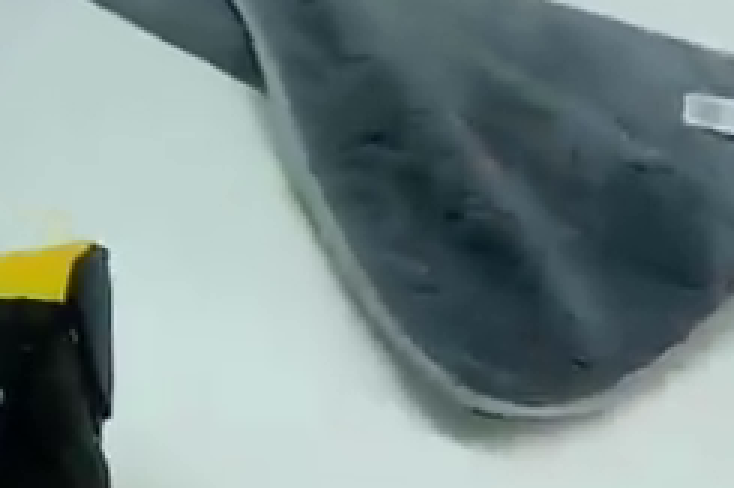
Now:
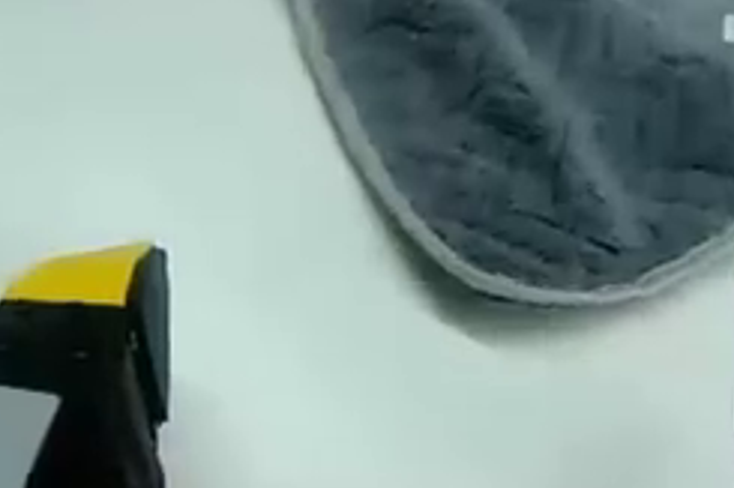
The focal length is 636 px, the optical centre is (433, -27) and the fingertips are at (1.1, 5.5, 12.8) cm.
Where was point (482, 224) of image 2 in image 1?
[464, 346]
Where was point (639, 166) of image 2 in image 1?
[607, 280]
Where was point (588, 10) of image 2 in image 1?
[556, 116]
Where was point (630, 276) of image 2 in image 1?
[601, 389]
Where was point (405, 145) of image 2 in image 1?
[393, 272]
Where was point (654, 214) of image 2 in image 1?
[622, 326]
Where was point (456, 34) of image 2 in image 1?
[434, 157]
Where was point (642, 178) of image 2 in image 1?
[609, 292]
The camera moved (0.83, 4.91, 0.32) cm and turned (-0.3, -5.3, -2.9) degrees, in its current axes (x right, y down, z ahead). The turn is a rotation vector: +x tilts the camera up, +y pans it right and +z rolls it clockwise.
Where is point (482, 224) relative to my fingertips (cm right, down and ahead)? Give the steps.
Match in image 1: (464, 346)
Lens distortion: too large to triangulate
Depth by eye ≈ 16.5 cm
Right of the camera ≈ 1.3 cm
Down from the camera ≈ 6.9 cm
From the fingertips = (right, down, depth) - fingertips = (1.3, 6.9, 16.5) - (1.1, 5.5, 12.8) = (0.2, 1.4, 3.7) cm
Is that point where the fingertips would close? no
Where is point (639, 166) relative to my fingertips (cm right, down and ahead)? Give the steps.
Match in image 1: (607, 280)
Lens distortion: too large to triangulate
Depth by eye ≈ 19.3 cm
Right of the camera ≈ 6.7 cm
Down from the camera ≈ 6.3 cm
From the fingertips = (right, down, depth) - fingertips = (6.7, 6.3, 19.3) - (1.1, 5.5, 12.8) = (5.6, 0.8, 6.5) cm
Is that point where the fingertips would close? no
